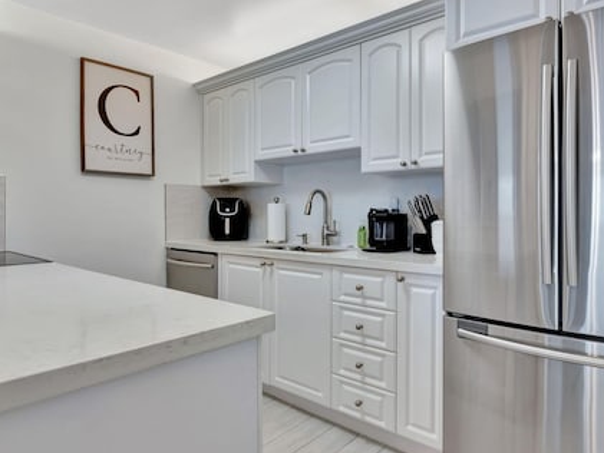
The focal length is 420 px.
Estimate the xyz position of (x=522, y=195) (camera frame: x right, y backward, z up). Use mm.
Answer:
(738, -1392, 104)

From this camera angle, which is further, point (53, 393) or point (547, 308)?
point (547, 308)

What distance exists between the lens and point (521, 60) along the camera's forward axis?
1389 mm

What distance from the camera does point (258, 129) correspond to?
301 cm

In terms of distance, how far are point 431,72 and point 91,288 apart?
1.82m

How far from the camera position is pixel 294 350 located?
8.02 feet

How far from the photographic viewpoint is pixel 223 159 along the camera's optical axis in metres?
3.31

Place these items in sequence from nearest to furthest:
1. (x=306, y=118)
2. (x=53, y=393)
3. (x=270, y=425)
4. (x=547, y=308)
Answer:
(x=53, y=393)
(x=547, y=308)
(x=270, y=425)
(x=306, y=118)

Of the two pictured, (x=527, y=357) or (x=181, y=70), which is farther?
(x=181, y=70)

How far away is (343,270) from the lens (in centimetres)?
217

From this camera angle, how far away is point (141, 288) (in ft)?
3.98

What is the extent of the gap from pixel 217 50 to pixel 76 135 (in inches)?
48.1

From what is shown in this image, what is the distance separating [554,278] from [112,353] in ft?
4.19

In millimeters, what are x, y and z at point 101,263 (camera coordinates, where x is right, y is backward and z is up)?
(-1367, -2921, -245)

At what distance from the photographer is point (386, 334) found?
2.01 metres

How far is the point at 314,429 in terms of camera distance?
88.3 inches

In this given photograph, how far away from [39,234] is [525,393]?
2.71m

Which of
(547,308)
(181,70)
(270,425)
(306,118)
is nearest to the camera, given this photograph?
(547,308)

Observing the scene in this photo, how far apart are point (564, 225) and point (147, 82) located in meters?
2.84

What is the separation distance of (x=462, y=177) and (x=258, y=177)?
181 cm

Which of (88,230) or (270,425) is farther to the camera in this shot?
(88,230)

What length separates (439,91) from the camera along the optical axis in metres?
2.09

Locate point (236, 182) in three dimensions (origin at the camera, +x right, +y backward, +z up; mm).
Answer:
(-502, -3231, 338)
